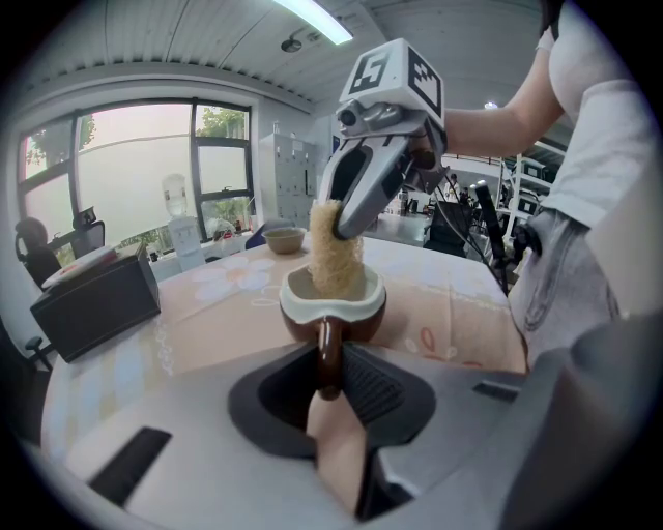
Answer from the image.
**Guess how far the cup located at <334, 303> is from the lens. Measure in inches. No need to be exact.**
Approx. 4 inches.

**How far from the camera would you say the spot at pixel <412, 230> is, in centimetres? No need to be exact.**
Approx. 310 centimetres.

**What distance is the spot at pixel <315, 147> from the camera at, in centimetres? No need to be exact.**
Approx. 226 centimetres.

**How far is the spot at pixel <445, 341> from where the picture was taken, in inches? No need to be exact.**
Approx. 6 inches.

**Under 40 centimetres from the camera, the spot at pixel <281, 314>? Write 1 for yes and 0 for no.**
1

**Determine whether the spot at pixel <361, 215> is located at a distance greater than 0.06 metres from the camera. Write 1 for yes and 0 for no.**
1

